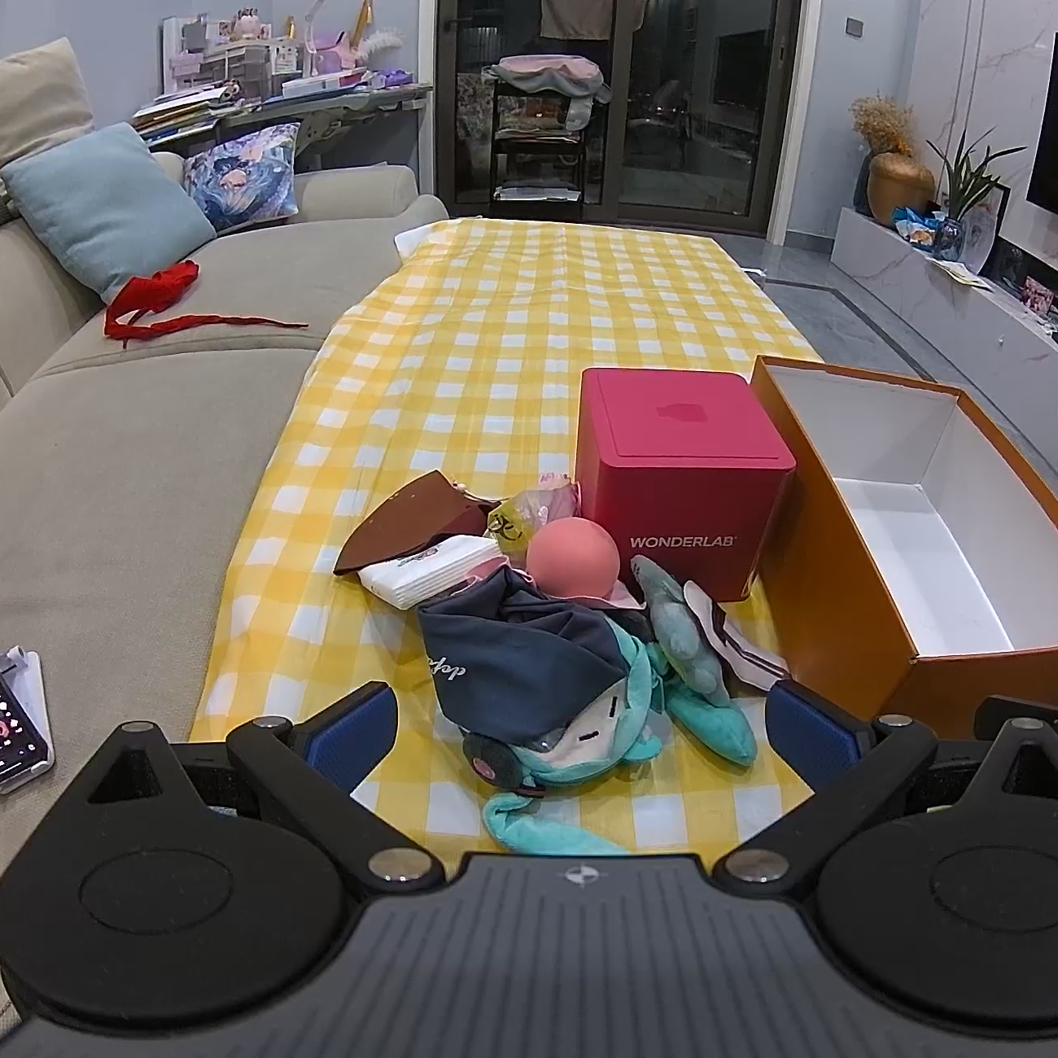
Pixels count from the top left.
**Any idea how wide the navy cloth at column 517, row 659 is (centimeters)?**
The span of the navy cloth at column 517, row 659 from edge to edge is 9.2 centimeters.

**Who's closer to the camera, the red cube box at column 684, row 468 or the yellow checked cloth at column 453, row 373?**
For the red cube box at column 684, row 468 versus the yellow checked cloth at column 453, row 373, closer to the camera is the red cube box.

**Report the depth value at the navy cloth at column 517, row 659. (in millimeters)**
The z-distance from the camera to the navy cloth at column 517, row 659 is 290 millimeters.

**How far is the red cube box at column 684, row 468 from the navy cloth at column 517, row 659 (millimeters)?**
Going straight from the red cube box at column 684, row 468 to the navy cloth at column 517, row 659 covers 134 millimeters.

